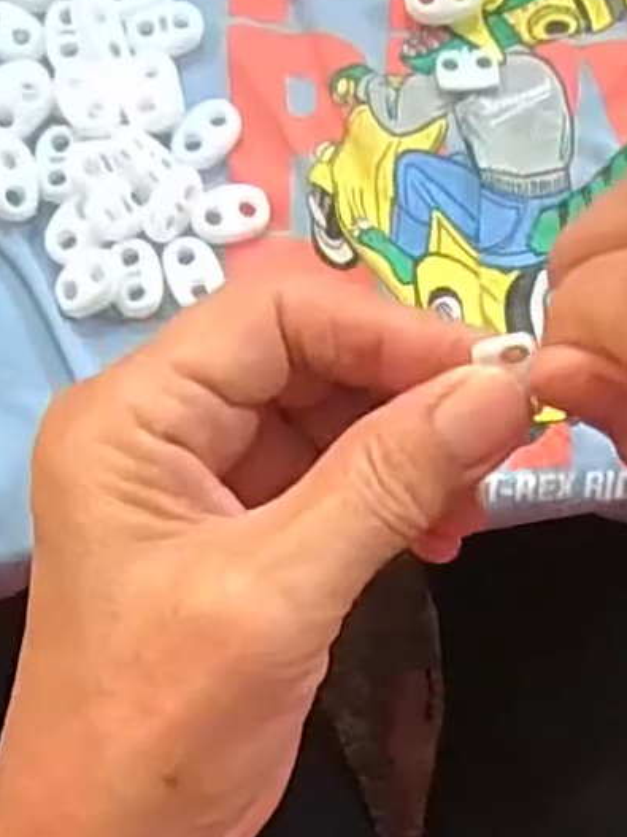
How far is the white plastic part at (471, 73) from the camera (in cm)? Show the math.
Endpoints: (434, 70), (500, 70)
Physical size ≈ 2.0 cm
Size in pixels = 500 - 434 = 66 px
Focal length ≈ 1000 px
Distance from the camera = focal length · physical size / size in pixels = 1000 · 2.0 / 66 = 30.3 cm
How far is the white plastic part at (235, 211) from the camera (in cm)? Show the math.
Endpoints: (190, 215), (271, 215)
Physical size ≈ 2.3 cm
Size in pixels = 271 - 190 = 81 px
Distance from the camera = focal length · physical size / size in pixels = 1000 · 2.3 / 81 = 28.4 cm
